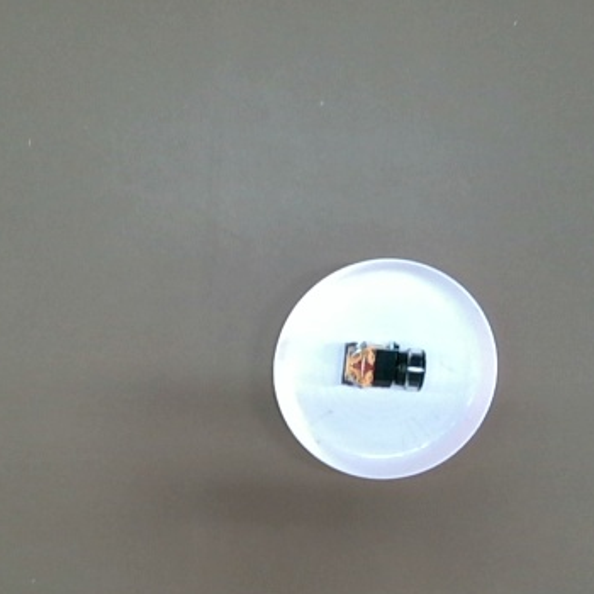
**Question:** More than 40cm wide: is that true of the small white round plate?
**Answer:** No

